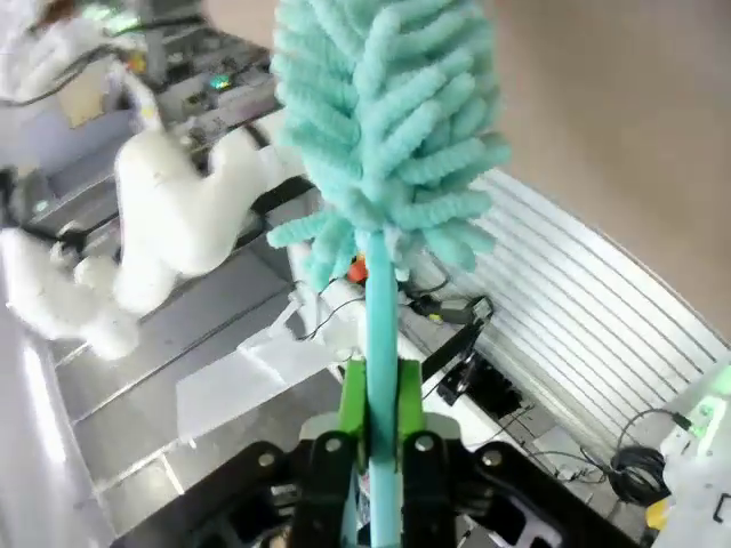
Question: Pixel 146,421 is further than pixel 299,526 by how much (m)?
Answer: From the camera, pixel 146,421 is more distant than pixel 299,526 by 2.53 meters.

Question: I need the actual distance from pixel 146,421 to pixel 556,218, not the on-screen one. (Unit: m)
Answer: The straight-line distance between pixel 146,421 and pixel 556,218 is 3.01 meters.

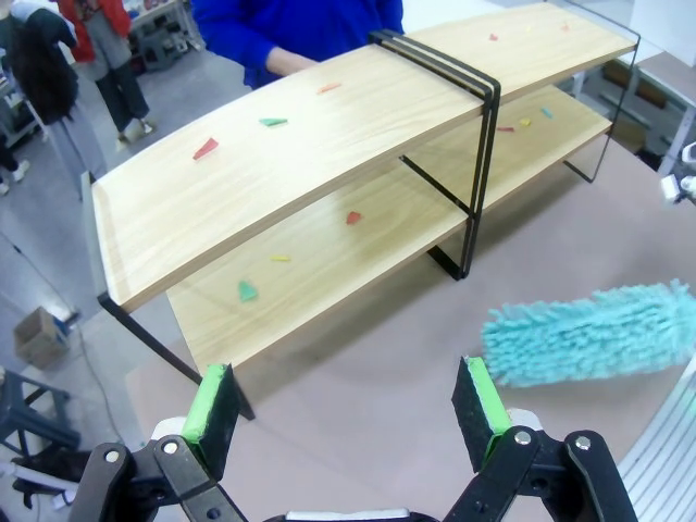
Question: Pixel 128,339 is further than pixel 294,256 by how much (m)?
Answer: From the camera, pixel 128,339 is more distant than pixel 294,256 by 1.11 meters.

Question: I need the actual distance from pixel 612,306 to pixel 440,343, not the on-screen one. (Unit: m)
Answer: The straight-line distance between pixel 612,306 and pixel 440,343 is 0.27 meters.

